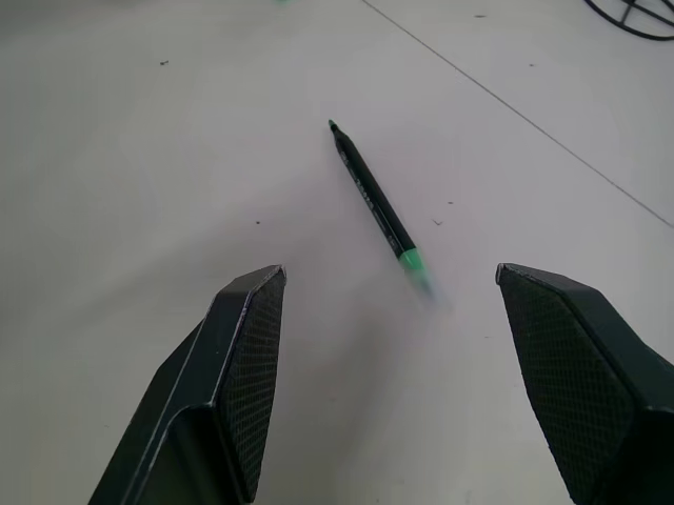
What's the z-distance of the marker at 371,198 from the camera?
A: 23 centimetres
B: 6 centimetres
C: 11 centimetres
A: 23 centimetres
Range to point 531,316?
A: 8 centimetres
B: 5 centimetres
A: 8 centimetres
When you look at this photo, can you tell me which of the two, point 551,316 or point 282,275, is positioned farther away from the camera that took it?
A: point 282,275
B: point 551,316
A: point 282,275
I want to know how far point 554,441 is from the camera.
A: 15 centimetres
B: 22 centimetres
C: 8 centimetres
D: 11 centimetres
C: 8 centimetres
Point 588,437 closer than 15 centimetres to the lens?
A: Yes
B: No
A: Yes
